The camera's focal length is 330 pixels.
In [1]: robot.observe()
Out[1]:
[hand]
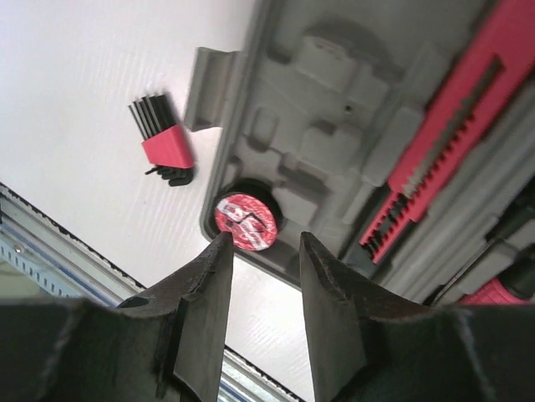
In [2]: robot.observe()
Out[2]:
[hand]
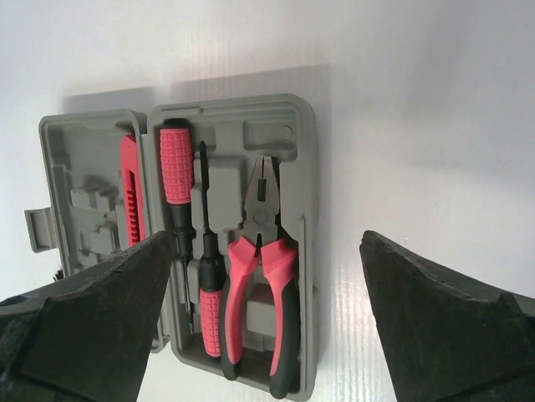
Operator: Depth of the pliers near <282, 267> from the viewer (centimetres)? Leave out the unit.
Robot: 20.1
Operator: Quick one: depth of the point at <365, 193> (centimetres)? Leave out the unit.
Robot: 19.9
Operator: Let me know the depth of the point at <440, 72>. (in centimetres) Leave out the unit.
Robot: 17.0
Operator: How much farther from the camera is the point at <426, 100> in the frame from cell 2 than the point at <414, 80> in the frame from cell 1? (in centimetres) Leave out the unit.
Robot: 3.5
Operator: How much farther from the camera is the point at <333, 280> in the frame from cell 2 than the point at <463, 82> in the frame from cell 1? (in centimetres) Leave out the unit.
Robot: 8.9
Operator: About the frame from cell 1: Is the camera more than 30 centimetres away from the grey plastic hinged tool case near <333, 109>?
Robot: no
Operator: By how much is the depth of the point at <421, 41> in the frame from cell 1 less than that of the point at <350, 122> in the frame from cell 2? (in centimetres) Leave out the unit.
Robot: 6.0
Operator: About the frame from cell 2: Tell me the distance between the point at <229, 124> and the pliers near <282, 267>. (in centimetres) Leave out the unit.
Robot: 9.8
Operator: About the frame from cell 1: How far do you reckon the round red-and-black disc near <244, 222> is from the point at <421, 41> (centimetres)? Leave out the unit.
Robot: 12.8
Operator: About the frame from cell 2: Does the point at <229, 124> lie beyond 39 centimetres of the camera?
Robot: no
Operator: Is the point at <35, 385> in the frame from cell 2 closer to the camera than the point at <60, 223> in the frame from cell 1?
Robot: yes
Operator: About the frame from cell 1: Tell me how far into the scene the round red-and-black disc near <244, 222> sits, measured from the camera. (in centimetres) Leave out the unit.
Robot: 19.8
